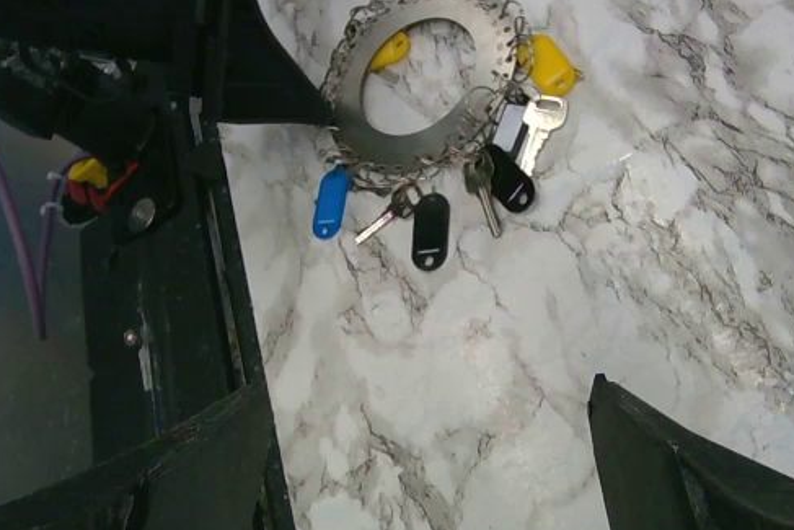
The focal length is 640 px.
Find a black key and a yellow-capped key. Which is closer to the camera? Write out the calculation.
Black key: at (429, 245), depth: about 37.1 cm
Yellow-capped key: at (393, 49), depth: about 43.5 cm
Comparison: 37.1 < 43.5
Closer: black key
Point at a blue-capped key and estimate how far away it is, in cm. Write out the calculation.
Location: (336, 186)
Edge pixels: (322, 238), (339, 167)
Apparent size = sqrt((339 - 322)^2 + (238 - 167)^2) = 73 px
True size: about 5.0 cm
Depth = focal length * true size / apparent size = 640 * 5.0 / 73 = 43.8 cm
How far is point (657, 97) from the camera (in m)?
0.340
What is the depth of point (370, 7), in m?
0.465
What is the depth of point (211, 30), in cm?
35.1
